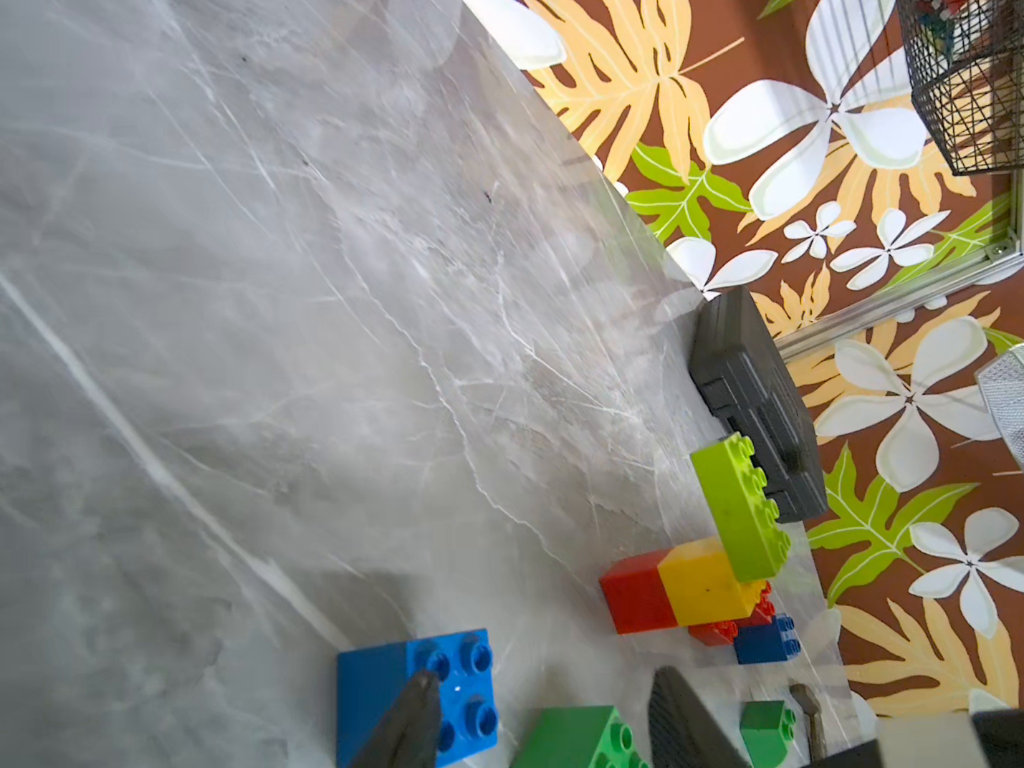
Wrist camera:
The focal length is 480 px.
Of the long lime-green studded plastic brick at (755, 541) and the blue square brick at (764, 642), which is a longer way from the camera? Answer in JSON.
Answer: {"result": "blue square brick"}
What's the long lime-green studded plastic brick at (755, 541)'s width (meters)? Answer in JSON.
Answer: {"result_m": 0.03}
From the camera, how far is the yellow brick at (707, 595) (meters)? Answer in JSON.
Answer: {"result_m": 0.25}
